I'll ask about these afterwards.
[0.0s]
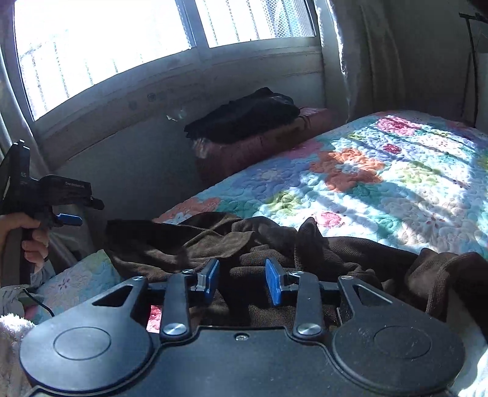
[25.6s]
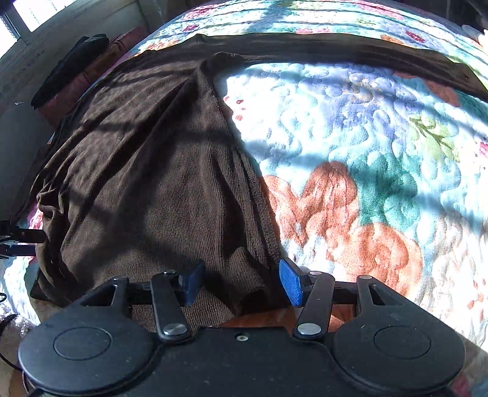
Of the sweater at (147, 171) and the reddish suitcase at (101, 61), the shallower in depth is the sweater.
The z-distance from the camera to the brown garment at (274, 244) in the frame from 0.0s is 26.7 cm.
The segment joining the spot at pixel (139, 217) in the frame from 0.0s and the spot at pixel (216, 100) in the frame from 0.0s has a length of 52.2 cm.
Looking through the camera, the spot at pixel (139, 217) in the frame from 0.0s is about 80.9 cm away.
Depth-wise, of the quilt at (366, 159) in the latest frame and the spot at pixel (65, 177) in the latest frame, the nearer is the quilt at (366, 159) in the latest frame.
